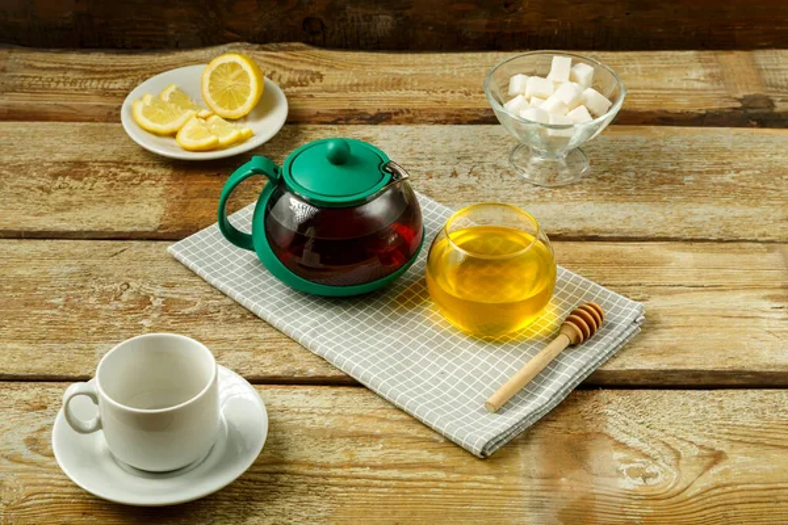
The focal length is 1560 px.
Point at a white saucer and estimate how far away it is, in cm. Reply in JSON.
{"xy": [166, 484], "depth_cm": 104.4}
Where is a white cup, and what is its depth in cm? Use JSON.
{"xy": [154, 402], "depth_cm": 106.2}
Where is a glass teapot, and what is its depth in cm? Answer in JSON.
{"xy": [330, 217], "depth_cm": 117.6}
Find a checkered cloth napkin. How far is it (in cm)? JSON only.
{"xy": [422, 337], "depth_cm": 118.4}
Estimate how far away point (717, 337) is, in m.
1.195
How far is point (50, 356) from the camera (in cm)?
116.7
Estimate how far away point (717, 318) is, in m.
1.215
